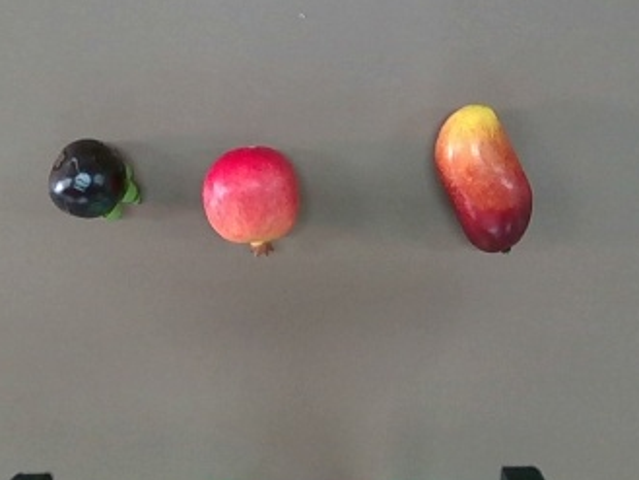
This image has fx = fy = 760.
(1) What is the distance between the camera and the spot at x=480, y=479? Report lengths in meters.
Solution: 0.712
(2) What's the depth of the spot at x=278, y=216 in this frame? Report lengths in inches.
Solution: 22.5
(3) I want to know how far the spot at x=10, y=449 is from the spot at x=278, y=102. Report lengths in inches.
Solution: 16.2
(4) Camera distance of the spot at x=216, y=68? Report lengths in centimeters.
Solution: 60.0
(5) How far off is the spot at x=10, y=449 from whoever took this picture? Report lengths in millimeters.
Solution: 710
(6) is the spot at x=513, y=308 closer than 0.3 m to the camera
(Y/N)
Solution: N
